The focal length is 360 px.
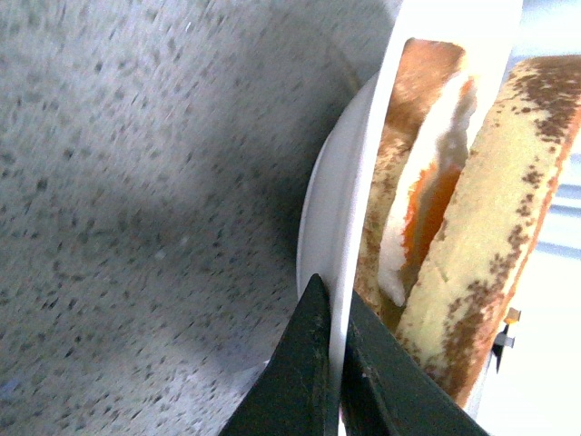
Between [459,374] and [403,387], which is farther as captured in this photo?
[459,374]

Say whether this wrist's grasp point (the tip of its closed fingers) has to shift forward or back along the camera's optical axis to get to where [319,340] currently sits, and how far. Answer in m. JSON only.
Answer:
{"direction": "back", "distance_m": 0.030}

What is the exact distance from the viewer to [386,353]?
7.0cm

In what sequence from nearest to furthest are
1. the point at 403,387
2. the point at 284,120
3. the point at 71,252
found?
1. the point at 403,387
2. the point at 71,252
3. the point at 284,120

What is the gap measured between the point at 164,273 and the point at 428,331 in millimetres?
73

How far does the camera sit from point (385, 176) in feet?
0.384

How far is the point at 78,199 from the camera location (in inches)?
3.19

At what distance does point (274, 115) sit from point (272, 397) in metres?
0.090

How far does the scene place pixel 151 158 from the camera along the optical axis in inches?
3.63

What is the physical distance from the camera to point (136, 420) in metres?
0.105

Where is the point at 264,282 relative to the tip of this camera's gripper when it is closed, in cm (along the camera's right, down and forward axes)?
(-2.0, 0.4, 3.3)

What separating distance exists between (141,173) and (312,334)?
0.189ft

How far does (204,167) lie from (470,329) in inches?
3.25

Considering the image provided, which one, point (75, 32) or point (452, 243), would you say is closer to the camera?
point (75, 32)

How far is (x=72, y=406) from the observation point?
0.089 metres

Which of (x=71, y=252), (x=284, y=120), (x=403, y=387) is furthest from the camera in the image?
(x=284, y=120)

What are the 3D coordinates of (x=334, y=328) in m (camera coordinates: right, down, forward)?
(0.009, 0.021, 0.074)

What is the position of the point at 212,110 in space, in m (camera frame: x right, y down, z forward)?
(-0.022, -0.032, 0.103)

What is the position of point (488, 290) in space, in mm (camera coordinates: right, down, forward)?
(49, 16, 88)

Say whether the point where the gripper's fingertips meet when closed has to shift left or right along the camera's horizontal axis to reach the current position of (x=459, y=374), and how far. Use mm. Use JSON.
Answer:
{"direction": "right", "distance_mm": 31}

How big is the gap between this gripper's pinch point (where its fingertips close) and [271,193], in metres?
0.043

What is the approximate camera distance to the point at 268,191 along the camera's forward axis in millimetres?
127

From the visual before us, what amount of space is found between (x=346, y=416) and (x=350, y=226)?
4.1 centimetres

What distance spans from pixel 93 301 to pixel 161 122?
4.8cm

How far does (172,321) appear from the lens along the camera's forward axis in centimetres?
10.8

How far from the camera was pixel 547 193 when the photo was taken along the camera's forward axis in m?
0.089

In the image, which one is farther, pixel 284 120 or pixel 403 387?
pixel 284 120
